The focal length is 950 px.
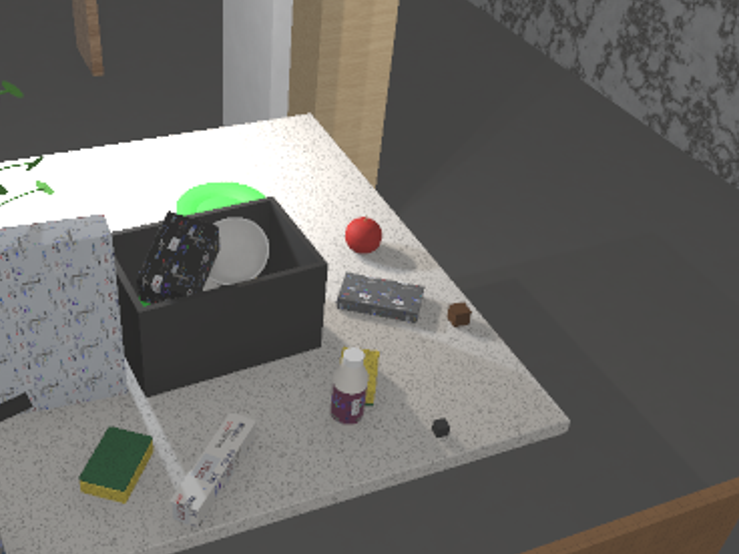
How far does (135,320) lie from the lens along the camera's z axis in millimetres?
1345

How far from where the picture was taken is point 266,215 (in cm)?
158.3

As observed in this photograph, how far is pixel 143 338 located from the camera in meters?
1.35

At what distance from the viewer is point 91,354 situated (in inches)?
53.04

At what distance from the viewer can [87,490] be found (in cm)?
125.5

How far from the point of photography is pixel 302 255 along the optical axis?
4.931 ft

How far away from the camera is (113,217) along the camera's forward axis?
1.78 m

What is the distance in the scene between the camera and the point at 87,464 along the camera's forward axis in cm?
126.3

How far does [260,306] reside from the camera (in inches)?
56.15
